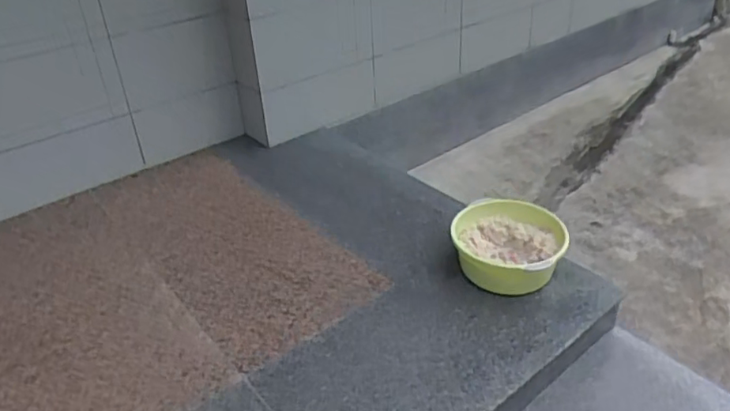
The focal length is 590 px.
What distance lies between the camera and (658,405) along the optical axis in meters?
1.48

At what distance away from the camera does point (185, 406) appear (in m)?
1.40

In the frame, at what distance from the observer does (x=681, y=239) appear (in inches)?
92.94

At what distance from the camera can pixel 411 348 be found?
152.4 cm

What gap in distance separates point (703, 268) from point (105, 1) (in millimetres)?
2310

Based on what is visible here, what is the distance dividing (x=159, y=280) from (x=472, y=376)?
928mm

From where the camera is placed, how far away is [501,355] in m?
1.48

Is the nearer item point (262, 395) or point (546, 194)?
point (262, 395)

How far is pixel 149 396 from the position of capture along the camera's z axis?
4.667 feet

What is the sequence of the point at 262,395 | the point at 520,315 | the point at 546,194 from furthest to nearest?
the point at 546,194 → the point at 520,315 → the point at 262,395

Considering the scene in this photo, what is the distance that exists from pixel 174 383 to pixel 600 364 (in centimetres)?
111.4

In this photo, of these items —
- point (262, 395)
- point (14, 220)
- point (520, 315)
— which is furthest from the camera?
point (14, 220)

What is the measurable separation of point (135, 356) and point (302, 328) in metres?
0.42

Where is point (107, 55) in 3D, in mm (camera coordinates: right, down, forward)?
(-845, -492, 1930)

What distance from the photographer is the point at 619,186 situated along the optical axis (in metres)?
2.70

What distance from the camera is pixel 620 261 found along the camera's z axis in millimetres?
2328

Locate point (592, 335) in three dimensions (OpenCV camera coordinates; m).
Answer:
(0.635, 0.362, 1.647)

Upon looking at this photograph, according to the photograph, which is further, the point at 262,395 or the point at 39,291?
the point at 39,291

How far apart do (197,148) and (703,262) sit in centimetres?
200.0

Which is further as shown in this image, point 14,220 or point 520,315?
point 14,220

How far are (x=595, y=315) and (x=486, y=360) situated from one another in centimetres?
34.3

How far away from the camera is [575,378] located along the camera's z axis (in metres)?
1.58

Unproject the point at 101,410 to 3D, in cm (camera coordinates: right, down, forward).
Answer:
(-60.5, 47.0, 139.0)
